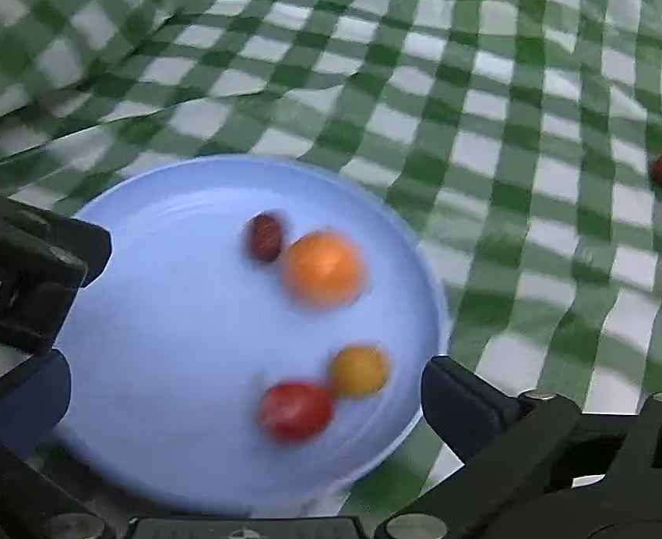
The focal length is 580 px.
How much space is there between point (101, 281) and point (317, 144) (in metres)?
0.17

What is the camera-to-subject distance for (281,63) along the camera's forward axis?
435 mm

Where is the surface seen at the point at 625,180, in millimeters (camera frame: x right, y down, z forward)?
(219, -60, 387)

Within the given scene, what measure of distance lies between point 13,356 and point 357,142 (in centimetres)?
25.1

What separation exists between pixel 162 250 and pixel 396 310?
0.13 m

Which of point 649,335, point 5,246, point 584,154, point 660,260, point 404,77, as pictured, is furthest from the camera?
point 404,77

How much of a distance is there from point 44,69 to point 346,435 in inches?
11.46

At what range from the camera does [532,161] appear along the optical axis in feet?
1.28

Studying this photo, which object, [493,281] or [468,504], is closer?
[468,504]

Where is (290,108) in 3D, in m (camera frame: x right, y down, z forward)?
(-0.026, -0.110, 0.390)

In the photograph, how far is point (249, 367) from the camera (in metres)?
0.27

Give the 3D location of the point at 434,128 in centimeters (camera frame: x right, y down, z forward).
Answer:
(7.5, -9.8, 40.2)

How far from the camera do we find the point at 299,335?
285 millimetres

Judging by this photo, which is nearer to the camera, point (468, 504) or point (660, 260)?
point (468, 504)

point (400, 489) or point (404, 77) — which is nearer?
point (400, 489)

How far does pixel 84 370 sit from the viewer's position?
25.4cm

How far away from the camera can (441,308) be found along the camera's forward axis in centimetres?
27.8

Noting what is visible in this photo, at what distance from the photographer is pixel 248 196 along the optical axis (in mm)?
329

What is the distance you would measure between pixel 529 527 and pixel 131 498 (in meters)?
0.21

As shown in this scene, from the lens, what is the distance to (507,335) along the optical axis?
0.29 m

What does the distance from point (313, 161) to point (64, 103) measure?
18.4cm

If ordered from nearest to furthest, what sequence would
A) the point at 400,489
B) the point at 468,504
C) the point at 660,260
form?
the point at 468,504, the point at 400,489, the point at 660,260

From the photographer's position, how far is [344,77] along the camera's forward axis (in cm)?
42.4
